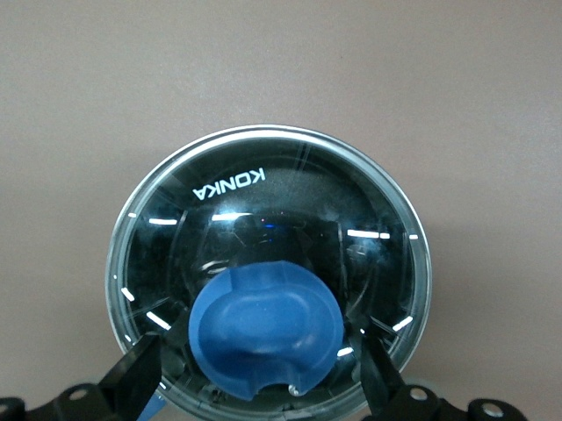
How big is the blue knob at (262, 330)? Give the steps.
Real span ~ 6.3 cm
Edge pixels: (188, 337), (342, 323)
Span in the image = sqrt((342 - 188)**2 + (337 - 323)**2) = 155 px
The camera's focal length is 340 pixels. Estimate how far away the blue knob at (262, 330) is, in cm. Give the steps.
Distance from the camera = focal length * real span / span in the image = 340 * 6.3 / 155 = 13.8 cm
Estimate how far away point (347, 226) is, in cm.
17.7
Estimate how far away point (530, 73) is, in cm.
24.3
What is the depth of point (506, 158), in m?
0.252
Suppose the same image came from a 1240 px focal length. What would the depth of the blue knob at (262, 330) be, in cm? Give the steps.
Distance from the camera = focal length * real span / span in the image = 1240 * 6.3 / 155 = 50.4 cm
